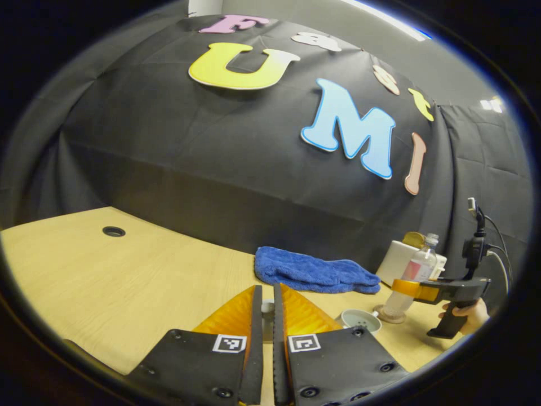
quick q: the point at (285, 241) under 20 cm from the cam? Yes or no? No.
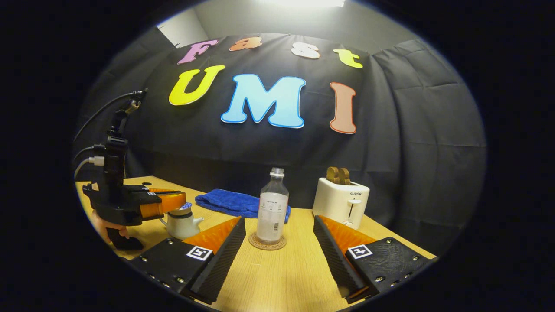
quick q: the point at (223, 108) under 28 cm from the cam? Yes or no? No.
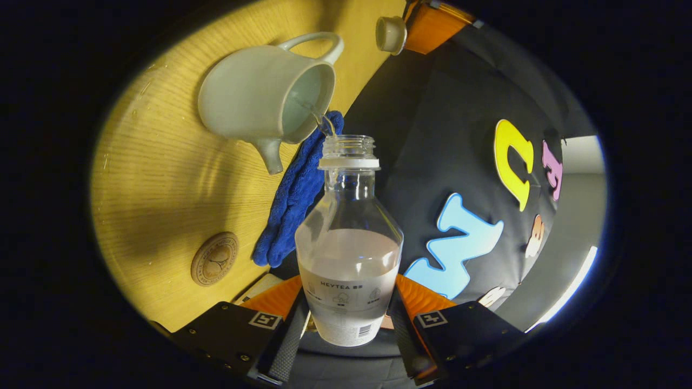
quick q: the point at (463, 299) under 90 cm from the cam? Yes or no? Yes.
